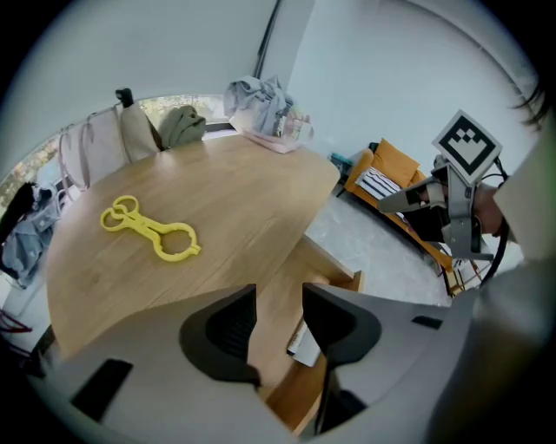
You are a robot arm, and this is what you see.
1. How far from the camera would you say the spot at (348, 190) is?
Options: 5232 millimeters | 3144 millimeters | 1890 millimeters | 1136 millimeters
1136 millimeters
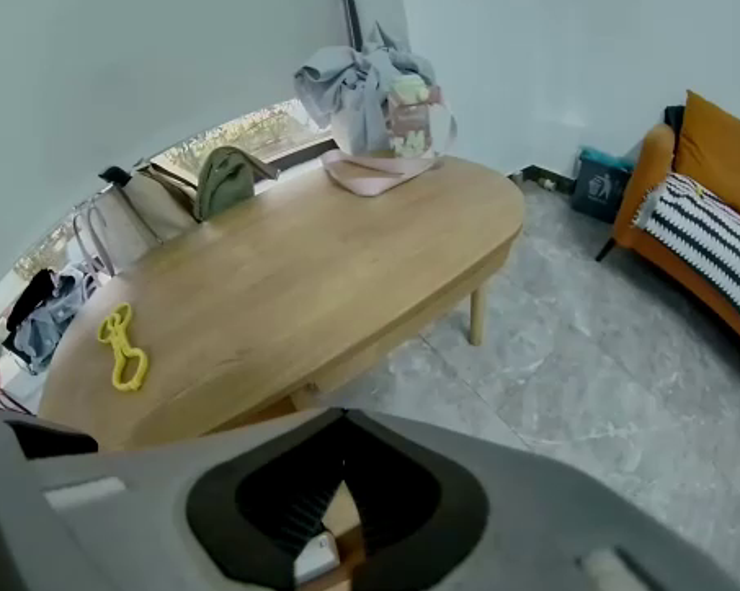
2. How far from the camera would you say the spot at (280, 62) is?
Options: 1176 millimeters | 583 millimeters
583 millimeters
